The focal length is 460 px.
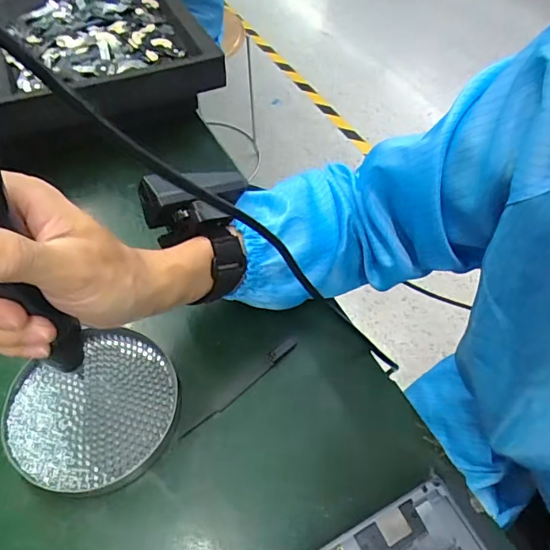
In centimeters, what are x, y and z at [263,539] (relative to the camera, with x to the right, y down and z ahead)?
(-0.7, 16.5, 29.4)

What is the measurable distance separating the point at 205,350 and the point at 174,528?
125 millimetres

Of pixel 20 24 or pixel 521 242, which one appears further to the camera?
pixel 20 24

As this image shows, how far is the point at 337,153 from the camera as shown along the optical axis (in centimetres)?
174.8

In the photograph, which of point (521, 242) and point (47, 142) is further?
point (47, 142)

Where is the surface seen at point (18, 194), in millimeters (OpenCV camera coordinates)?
(-122, -39, 218)

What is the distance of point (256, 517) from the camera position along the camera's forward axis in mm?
301

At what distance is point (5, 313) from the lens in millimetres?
219

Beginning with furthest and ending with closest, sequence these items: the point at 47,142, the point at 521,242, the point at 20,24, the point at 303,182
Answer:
the point at 20,24 > the point at 47,142 > the point at 303,182 > the point at 521,242

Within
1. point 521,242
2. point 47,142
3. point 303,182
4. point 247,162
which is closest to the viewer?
point 521,242

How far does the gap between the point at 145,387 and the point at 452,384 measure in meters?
0.339

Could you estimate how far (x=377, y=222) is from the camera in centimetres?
35.5

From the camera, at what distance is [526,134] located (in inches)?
9.61

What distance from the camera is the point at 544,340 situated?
0.968ft

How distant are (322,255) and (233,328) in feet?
0.316

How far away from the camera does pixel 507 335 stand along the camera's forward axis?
31.2 centimetres

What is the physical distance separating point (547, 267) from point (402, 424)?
150 mm

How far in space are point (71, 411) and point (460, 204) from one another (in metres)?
0.297

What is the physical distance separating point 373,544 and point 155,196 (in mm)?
249

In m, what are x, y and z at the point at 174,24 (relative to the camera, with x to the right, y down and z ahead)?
(-0.117, -0.290, 0.525)

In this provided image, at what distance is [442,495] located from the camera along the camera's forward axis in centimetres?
28.7

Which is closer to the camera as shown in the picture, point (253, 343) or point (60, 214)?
point (60, 214)

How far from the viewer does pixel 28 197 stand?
22.1cm
